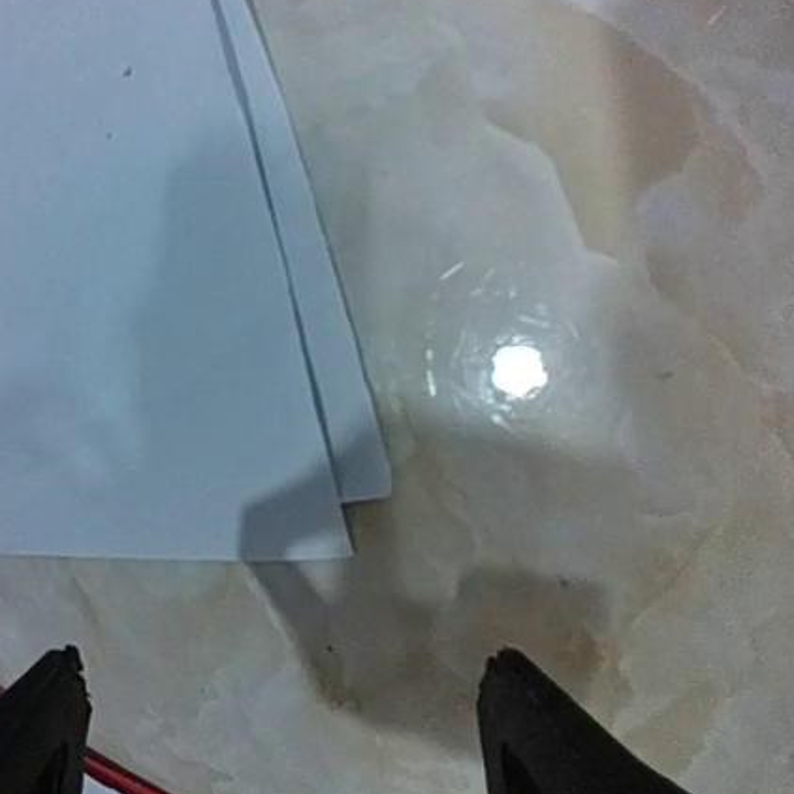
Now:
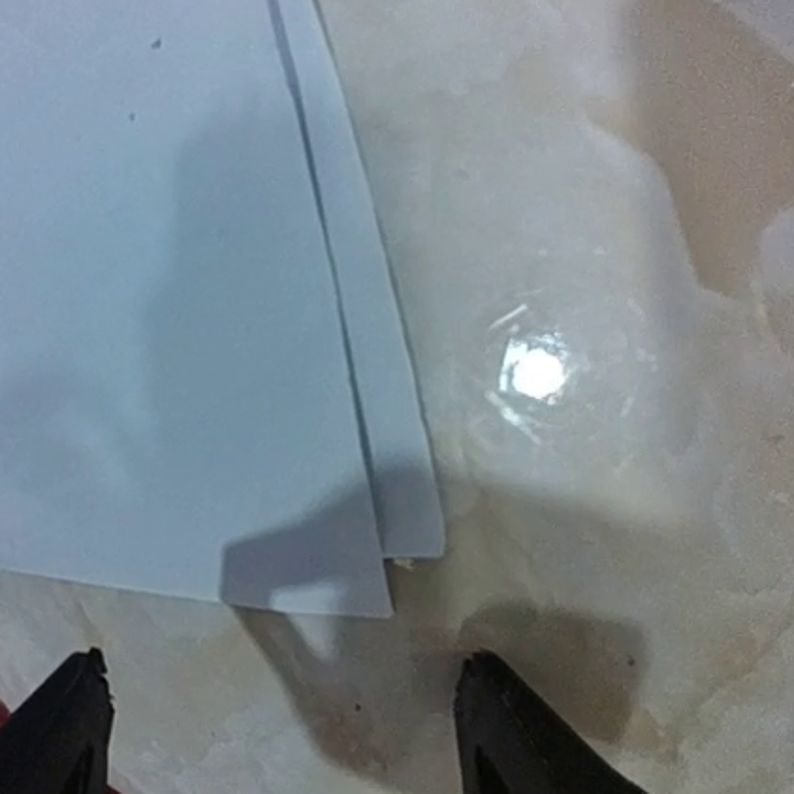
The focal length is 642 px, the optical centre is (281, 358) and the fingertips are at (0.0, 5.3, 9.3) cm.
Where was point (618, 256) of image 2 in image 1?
[518, 232]
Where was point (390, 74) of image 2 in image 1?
[323, 93]
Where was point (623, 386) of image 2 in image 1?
[532, 340]
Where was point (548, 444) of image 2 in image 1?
[471, 395]
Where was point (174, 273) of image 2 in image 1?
[150, 269]
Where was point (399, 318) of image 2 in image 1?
[340, 294]
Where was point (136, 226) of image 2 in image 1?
[116, 230]
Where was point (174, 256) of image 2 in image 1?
[149, 254]
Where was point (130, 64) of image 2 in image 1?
[106, 90]
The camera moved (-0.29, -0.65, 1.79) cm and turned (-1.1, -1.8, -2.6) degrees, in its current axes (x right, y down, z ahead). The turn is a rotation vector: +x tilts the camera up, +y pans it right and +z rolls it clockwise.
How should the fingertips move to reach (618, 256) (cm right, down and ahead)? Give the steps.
Match in image 1: (518, 232)
Lens distortion: too large to triangulate
Estimated depth: about 7.4 cm
Right of the camera: about 4.3 cm
Down from the camera: about -1.3 cm
Offset = (right, down, depth) - fingertips = (4.3, -1.3, 7.4) - (0.0, 5.3, 9.3) = (4.3, -6.6, -1.9) cm
Between the fingers? no
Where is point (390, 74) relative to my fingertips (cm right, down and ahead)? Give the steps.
Match in image 1: (323, 93)
Lens distortion: too large to triangulate
Estimated depth: about 8.6 cm
Right of the camera: about 1.6 cm
Down from the camera: about -4.1 cm
Offset = (right, down, depth) - fingertips = (1.6, -4.1, 8.6) - (0.0, 5.3, 9.3) = (1.6, -9.4, -0.7) cm
Between the fingers? no
